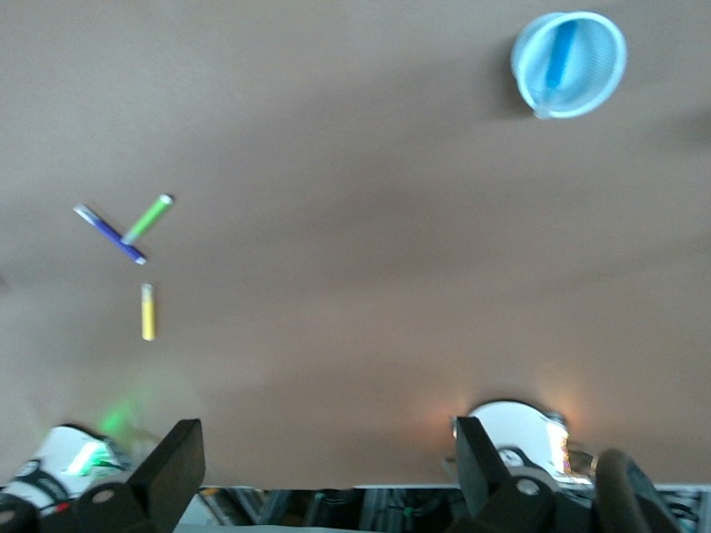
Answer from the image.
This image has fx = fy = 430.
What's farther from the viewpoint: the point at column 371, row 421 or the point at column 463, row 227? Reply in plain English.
The point at column 371, row 421, it's more distant.
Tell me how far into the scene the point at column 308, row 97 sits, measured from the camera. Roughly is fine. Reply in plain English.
553mm or so.
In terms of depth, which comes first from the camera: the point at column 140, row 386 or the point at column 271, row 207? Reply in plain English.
Closer: the point at column 271, row 207
